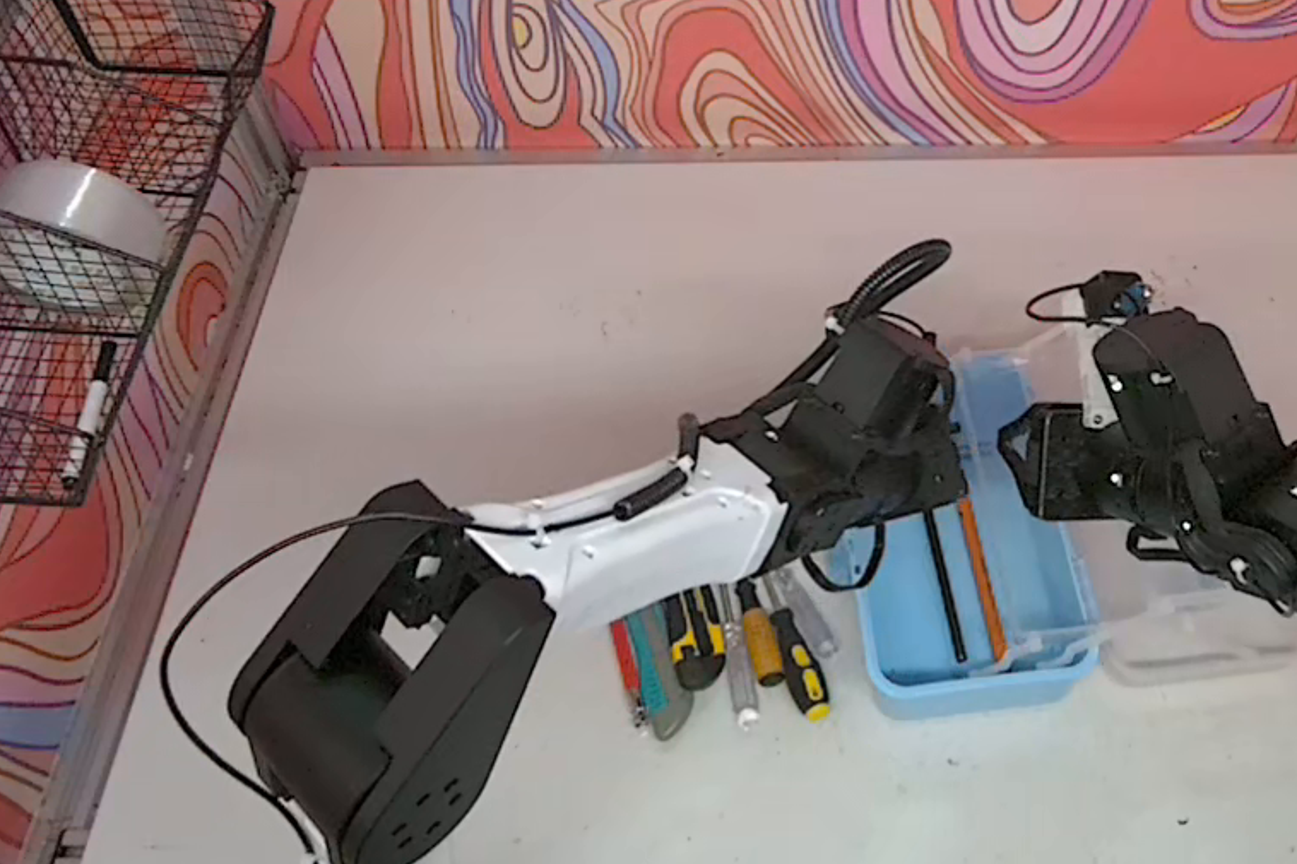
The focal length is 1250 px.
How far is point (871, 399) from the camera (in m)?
0.70
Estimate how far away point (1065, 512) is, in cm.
73.7
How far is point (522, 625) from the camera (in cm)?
47.3
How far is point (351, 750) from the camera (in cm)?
47.1
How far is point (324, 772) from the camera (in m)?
0.47
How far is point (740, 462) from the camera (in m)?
0.65
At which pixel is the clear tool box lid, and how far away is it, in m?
(1181, 618), 0.815 m
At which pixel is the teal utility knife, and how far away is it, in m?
(664, 692), 0.878 m
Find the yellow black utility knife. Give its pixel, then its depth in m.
(698, 657), 0.889 m
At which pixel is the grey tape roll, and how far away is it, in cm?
(91, 231), 73.2 cm
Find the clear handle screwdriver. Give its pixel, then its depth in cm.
(805, 611), 91.8 cm
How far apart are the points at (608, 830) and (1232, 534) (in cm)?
47.8
